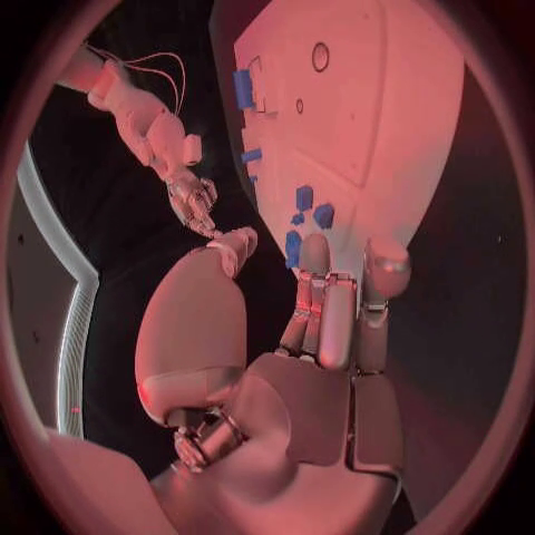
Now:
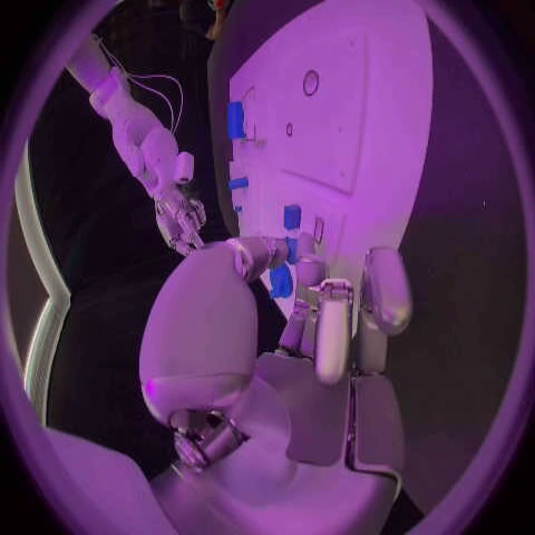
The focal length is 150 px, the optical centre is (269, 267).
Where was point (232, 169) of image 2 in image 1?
[245, 138]
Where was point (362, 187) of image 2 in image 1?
[374, 183]
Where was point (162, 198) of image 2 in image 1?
[173, 182]
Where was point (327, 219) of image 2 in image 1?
[337, 207]
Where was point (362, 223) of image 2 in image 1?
[372, 219]
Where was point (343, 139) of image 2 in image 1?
[356, 128]
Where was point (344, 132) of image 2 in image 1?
[357, 119]
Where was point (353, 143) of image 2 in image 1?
[367, 133]
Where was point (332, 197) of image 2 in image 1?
[344, 186]
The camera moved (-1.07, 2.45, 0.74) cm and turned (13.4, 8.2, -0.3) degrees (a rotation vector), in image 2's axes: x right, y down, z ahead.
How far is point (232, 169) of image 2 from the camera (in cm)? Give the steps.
Same point in image 1: (245, 138)
Lens distortion: too large to triangulate
Depth: about 33.7 cm
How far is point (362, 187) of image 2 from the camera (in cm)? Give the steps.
Same point in image 1: (374, 183)
Lens distortion: too large to triangulate
Depth: about 9.9 cm
